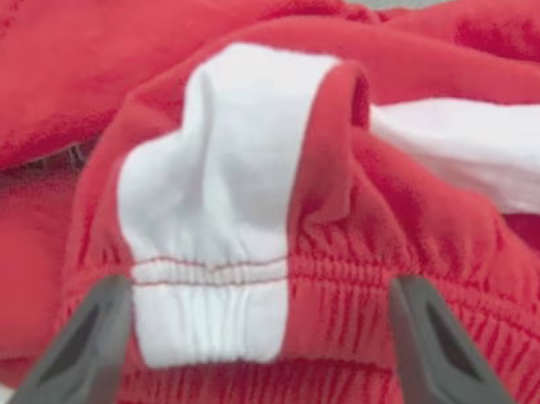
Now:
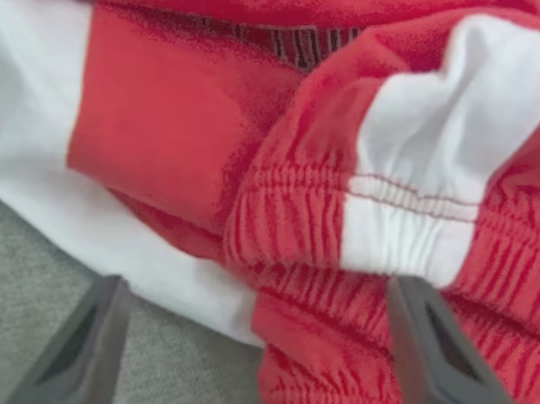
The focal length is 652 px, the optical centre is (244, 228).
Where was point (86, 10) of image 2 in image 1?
out of view
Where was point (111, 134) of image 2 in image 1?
out of view
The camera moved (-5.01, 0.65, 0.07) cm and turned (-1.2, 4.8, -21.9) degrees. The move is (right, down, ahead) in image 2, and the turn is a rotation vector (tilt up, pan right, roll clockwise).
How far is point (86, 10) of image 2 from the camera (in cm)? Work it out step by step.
Same point in image 1: out of view, so can't triangulate
Depth ≈ 11.2 cm
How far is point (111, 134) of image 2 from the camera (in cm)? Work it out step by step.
Same point in image 1: out of view, so can't triangulate
Depth ≈ 11.2 cm
